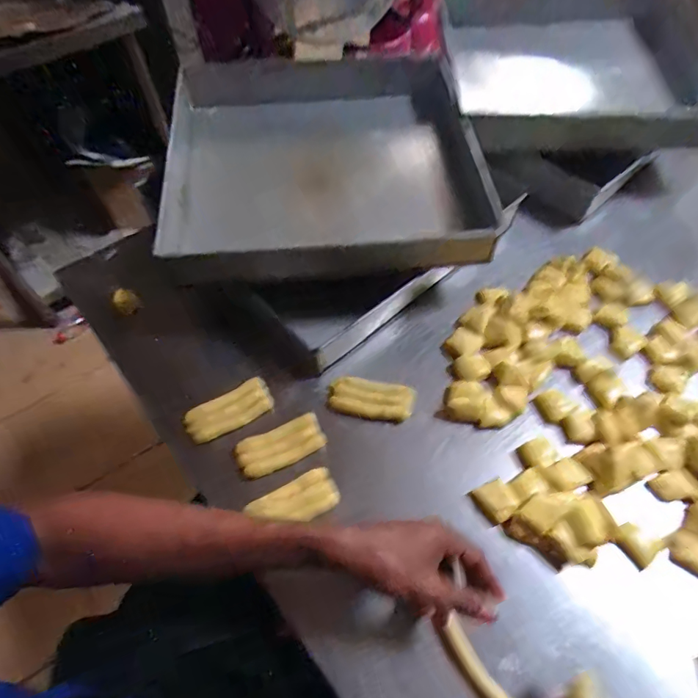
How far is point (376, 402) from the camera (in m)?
0.55
